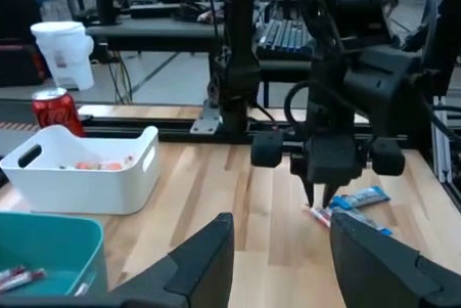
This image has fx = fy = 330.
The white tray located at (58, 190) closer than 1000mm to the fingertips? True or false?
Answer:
true
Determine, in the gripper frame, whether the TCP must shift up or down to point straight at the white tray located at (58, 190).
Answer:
down
